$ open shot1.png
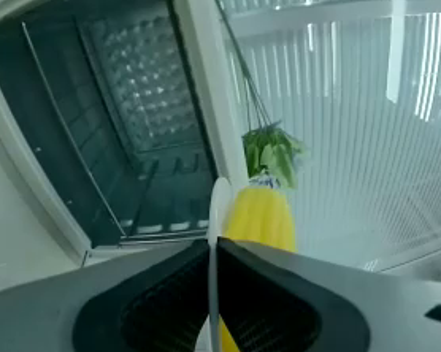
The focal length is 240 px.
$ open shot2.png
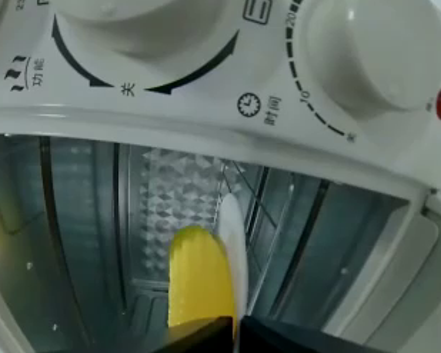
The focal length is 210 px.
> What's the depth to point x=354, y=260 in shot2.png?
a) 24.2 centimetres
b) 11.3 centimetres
b
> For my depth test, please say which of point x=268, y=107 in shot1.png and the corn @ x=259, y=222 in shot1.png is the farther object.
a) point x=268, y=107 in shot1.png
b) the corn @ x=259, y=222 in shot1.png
a
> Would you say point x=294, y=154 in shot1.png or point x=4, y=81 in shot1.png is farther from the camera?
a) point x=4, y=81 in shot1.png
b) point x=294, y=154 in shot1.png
b
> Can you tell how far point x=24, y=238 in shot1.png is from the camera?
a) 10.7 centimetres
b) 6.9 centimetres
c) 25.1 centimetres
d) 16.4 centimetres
c
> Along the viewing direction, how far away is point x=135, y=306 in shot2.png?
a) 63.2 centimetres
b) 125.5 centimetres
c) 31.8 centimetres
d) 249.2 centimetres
c
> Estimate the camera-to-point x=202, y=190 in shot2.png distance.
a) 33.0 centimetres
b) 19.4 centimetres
a
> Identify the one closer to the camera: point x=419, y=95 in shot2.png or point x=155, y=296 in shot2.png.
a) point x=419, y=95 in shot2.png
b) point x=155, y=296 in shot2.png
a
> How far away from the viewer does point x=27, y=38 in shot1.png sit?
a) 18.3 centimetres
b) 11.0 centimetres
a
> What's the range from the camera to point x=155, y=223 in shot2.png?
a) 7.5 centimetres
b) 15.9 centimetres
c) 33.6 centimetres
c
